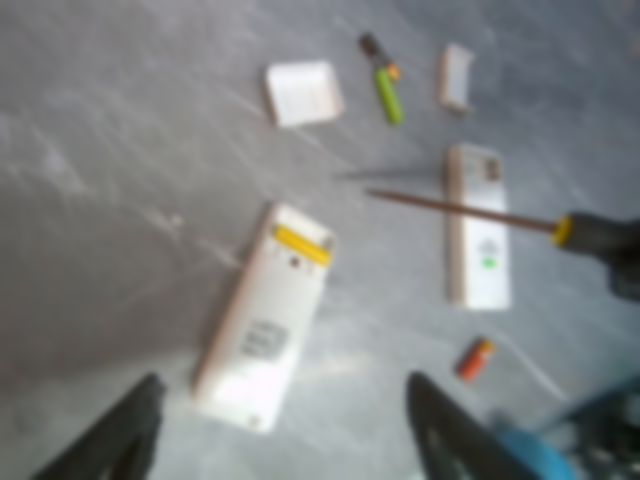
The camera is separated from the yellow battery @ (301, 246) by eighteen centimetres.
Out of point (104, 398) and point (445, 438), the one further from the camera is point (104, 398).
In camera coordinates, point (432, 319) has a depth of twenty-four centimetres.
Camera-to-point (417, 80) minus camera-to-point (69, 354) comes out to thirteen centimetres.
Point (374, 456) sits twenty-one centimetres from the camera.
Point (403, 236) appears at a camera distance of twenty-four centimetres.
